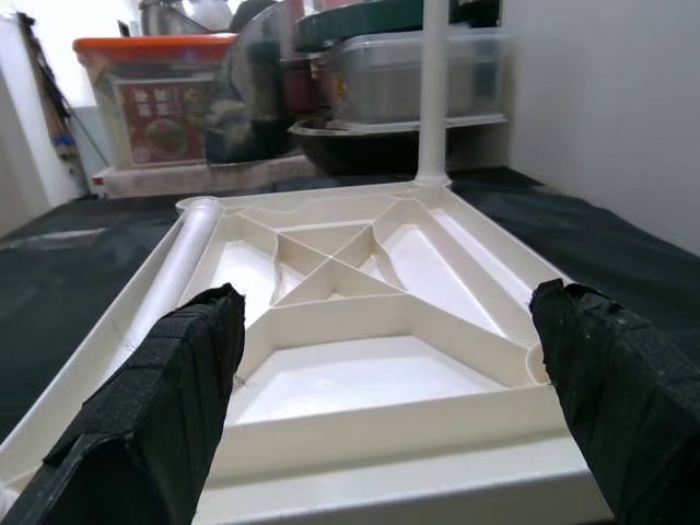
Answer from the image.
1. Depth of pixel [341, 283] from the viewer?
33.0 centimetres
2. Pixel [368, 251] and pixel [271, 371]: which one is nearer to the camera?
Pixel [271, 371]
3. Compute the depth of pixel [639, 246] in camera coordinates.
40.6 centimetres
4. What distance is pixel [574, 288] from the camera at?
9.2 centimetres
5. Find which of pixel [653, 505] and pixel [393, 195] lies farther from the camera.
Pixel [393, 195]
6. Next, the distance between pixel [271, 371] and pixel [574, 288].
19.4 centimetres
